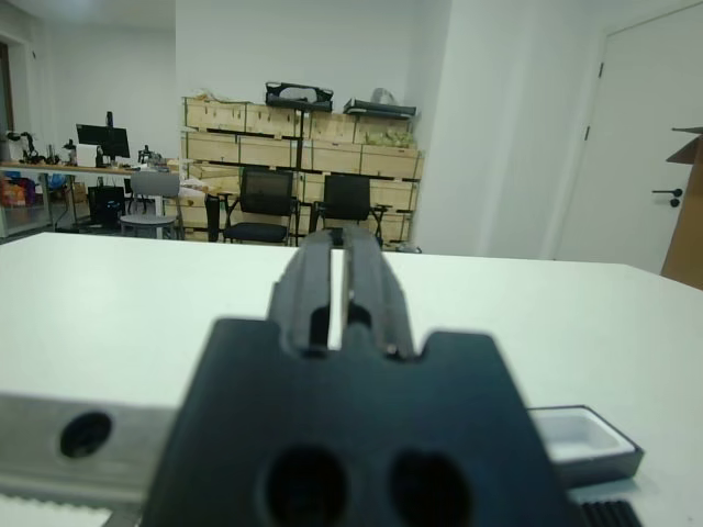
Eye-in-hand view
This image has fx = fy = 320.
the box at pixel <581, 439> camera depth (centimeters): 23.0
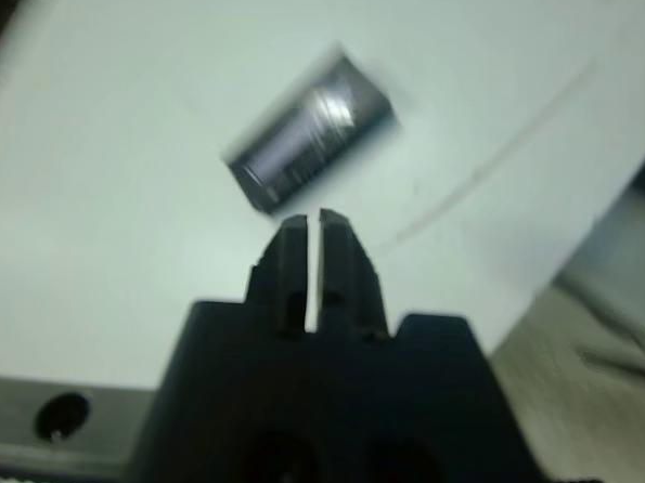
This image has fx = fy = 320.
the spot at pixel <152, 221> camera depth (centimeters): 34.2
